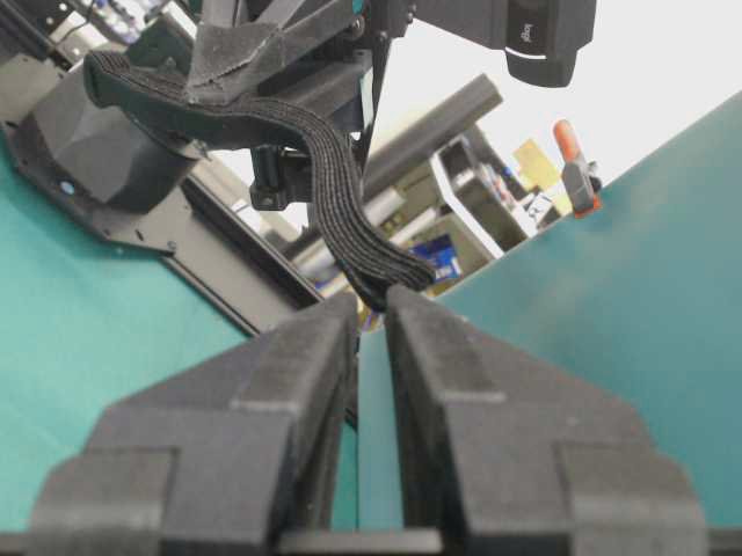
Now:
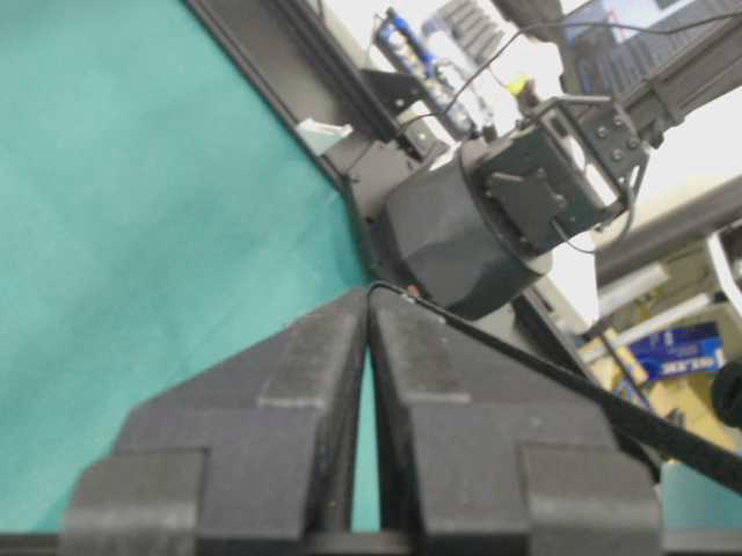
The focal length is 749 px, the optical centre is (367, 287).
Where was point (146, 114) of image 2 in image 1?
out of view
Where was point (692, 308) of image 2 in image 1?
[424, 223]
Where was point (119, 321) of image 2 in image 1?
out of view
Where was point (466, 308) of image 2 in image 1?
[128, 199]
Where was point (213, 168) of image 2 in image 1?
out of view
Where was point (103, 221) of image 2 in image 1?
out of view
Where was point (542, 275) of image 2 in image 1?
[196, 160]
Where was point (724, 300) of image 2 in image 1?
[449, 212]
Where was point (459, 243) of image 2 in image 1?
[105, 136]
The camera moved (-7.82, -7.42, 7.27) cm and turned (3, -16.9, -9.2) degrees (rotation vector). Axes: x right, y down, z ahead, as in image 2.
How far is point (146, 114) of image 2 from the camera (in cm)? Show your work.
Same point in image 1: out of view, so can't triangulate
Estimated depth ≈ 46.1 cm
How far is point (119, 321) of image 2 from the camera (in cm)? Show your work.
Same point in image 1: out of view, so can't triangulate
Estimated depth ≈ 36.5 cm
